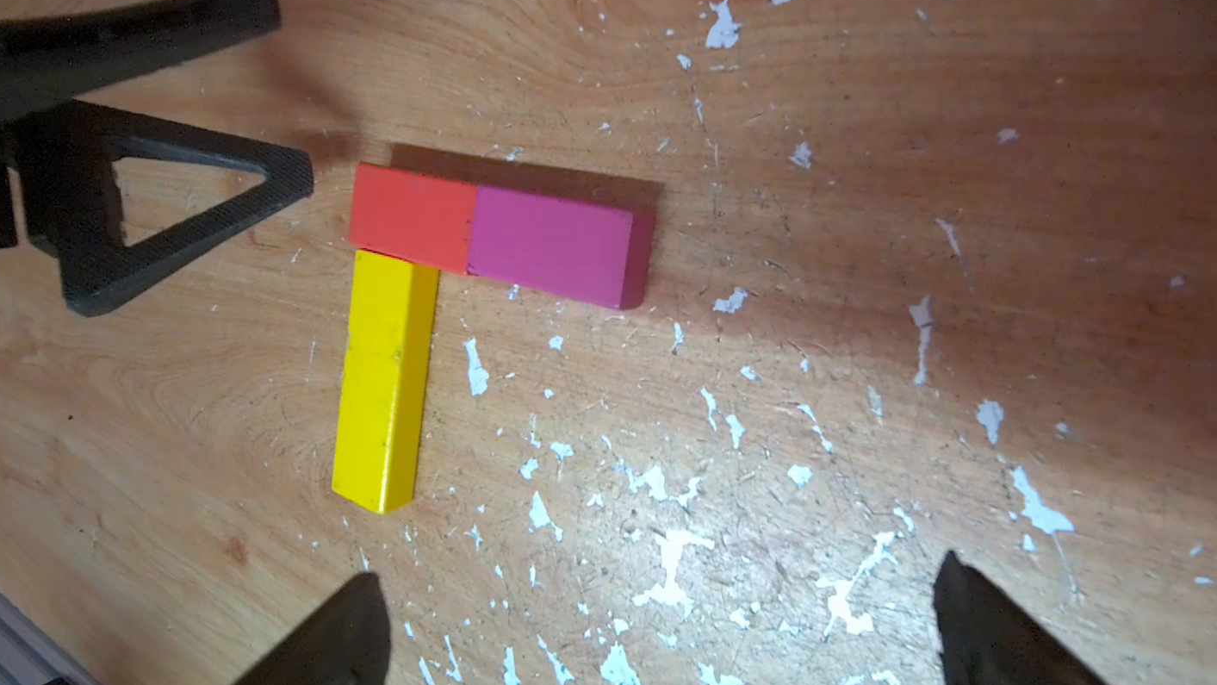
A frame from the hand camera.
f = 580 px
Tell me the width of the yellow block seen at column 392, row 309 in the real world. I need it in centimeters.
3.3 cm
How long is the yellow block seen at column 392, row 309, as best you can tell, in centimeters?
9.0 cm
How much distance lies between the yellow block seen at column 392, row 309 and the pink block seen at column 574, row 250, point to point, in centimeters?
8.5 cm
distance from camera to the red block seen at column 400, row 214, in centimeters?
21.4 cm
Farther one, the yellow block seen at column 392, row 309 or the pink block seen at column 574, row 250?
the yellow block
